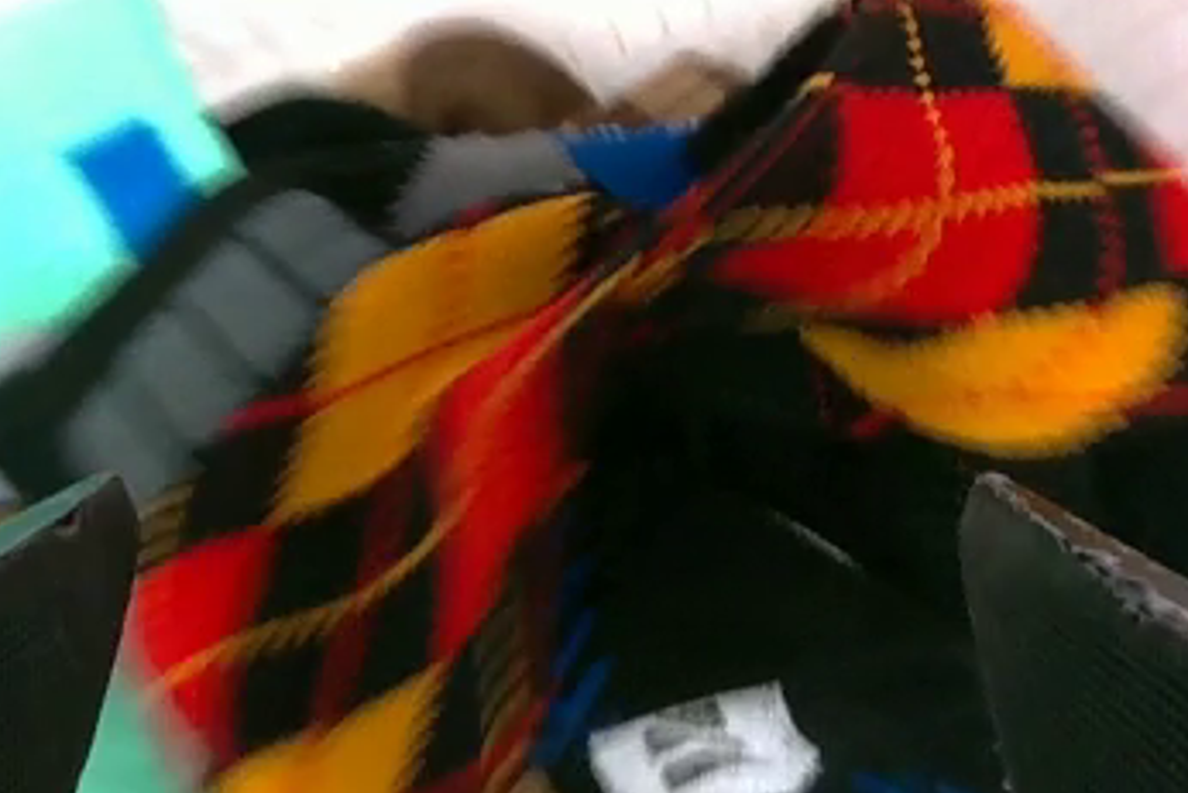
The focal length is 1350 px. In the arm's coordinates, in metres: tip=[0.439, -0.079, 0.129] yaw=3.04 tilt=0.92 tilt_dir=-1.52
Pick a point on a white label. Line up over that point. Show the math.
White label: pixel (702, 767)
Where the gripper would land: (623, 459)
Offset right in the picture ≈ 0.012 m
Offset up in the picture ≈ -0.051 m
Picture right, in the arm's axes = (cos(yaw), sin(yaw)) = (cos(3.04), sin(3.04)) = (-0.995, 0.101)
Picture up, in the arm's axes = (-sin(yaw), cos(yaw)) = (-0.101, -0.995)
Move = offset right * picture right + offset up * picture up = 0.012 * (-0.995, 0.101) + (-0.051) * (-0.101, -0.995) = (-0.007, 0.052) m
Goal = tip + move = (0.439, -0.079) + (-0.007, 0.052) = (0.432, -0.027) m
Length of the move = sqrt((-0.007)^2 + 0.052^2) = 0.052 m
Lined up to begin with (within 0.02 m)? 0.052 >= 0.02, so no
